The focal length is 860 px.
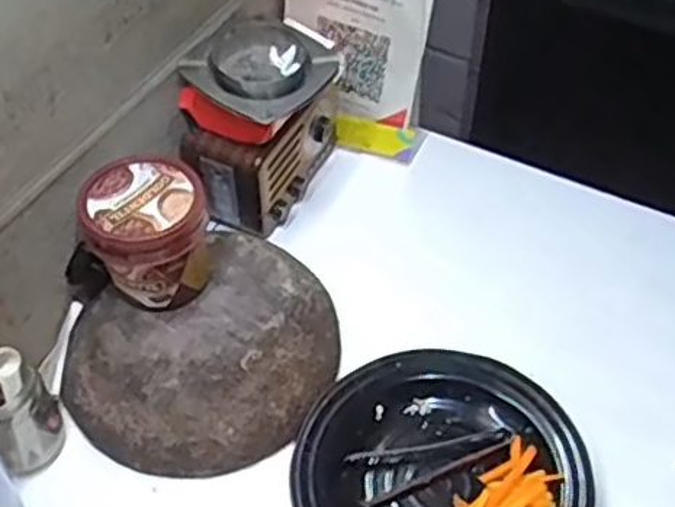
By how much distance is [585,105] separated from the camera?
162.8 centimetres

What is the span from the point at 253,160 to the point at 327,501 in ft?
1.037

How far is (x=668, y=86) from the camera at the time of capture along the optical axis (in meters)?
1.359

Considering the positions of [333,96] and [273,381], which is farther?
[333,96]

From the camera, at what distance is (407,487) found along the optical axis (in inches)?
25.89

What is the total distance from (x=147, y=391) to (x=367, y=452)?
178mm

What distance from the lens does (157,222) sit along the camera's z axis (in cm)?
64.7

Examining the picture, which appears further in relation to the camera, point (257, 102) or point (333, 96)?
point (333, 96)

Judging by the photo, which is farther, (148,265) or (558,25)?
(558,25)

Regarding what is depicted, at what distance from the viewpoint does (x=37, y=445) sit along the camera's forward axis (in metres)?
0.680

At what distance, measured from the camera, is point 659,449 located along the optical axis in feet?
2.287

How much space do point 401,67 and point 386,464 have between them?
16.25 inches

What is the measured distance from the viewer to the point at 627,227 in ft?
2.825

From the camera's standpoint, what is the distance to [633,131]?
5.376 feet

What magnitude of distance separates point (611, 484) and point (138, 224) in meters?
0.422

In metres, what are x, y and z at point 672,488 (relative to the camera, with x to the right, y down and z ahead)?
(0.271, 0.190, 0.670)

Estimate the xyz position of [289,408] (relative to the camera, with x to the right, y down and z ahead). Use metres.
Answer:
(-0.038, 0.126, 0.687)

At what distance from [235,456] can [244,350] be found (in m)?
0.084

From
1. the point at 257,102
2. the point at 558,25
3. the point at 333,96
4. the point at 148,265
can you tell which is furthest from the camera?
the point at 558,25

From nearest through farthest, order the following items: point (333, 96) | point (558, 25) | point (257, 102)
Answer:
1. point (257, 102)
2. point (333, 96)
3. point (558, 25)

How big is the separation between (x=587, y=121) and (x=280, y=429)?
48.32 inches

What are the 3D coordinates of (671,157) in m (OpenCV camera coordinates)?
(0.652, -0.185, 1.652)

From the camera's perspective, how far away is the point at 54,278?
71.2 centimetres
